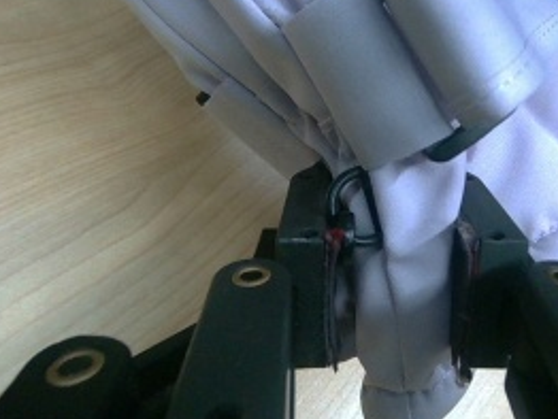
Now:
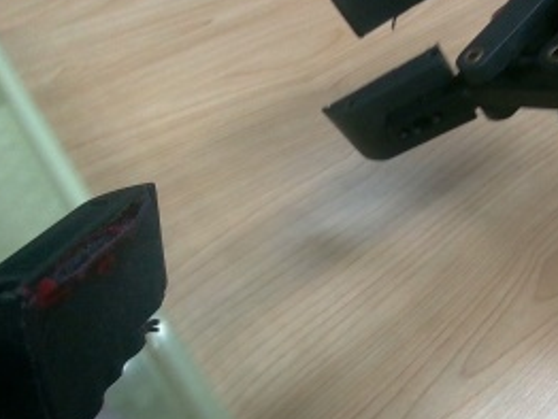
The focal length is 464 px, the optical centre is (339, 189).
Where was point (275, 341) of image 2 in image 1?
out of view
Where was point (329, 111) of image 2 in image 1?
moved
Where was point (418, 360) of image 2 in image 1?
out of view
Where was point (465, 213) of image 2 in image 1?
hidden
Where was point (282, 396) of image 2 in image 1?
out of view
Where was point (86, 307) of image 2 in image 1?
on the gripper
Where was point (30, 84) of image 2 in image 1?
out of view
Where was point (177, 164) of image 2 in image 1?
out of view
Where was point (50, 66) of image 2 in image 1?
out of view
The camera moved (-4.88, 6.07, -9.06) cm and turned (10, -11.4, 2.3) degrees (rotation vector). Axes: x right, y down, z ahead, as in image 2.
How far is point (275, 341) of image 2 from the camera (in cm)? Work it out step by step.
Match in image 1: out of view, so can't triangulate
Depth ≈ 20.7 cm
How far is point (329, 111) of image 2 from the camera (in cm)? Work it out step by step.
Match in image 1: it moved, so can't triangulate
Depth ≈ 14.0 cm
